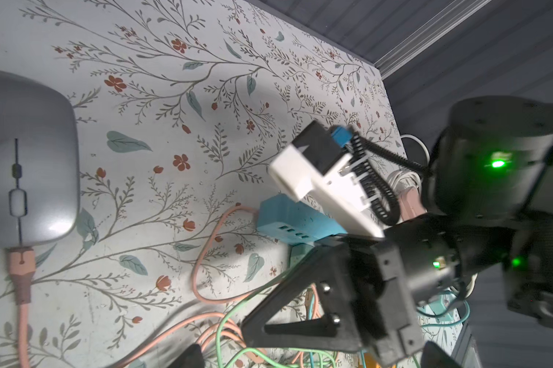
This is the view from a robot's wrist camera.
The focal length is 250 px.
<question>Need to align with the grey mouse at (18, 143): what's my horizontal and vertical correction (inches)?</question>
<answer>7.2 in to the left, 2.2 in up</answer>
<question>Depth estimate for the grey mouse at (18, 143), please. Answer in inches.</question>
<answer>6.0 in</answer>
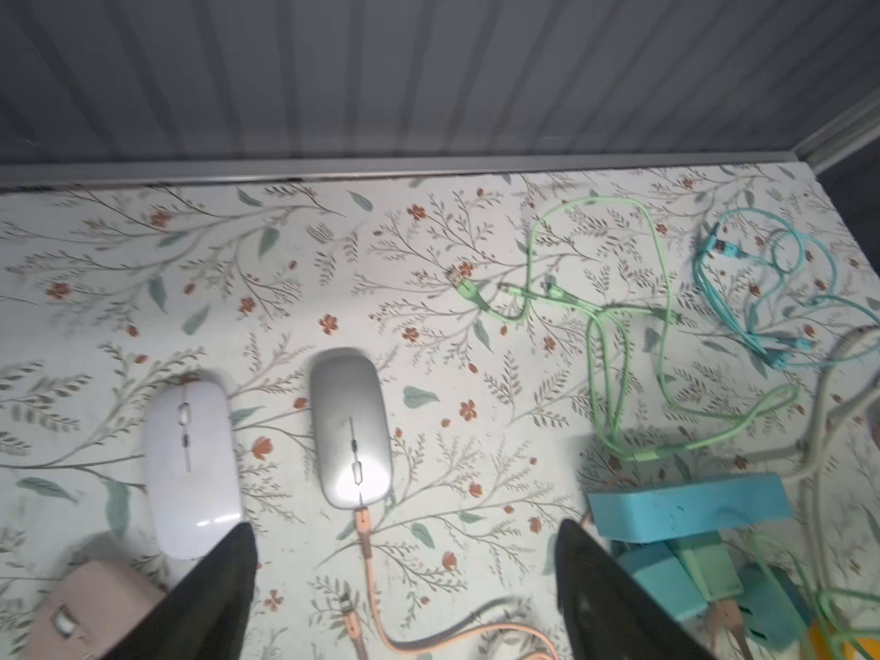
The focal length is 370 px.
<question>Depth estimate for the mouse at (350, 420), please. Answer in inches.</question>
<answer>11.0 in</answer>
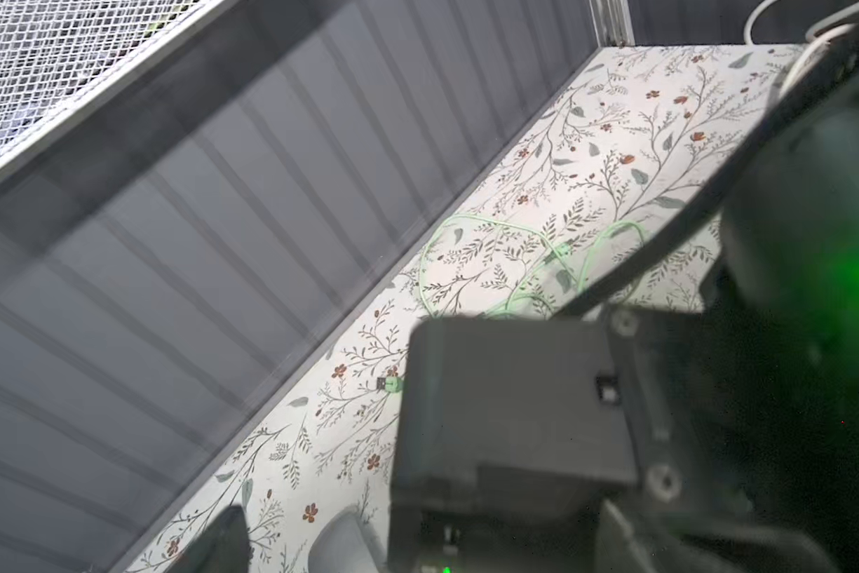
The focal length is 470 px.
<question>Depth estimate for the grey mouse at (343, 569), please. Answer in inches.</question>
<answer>14.7 in</answer>
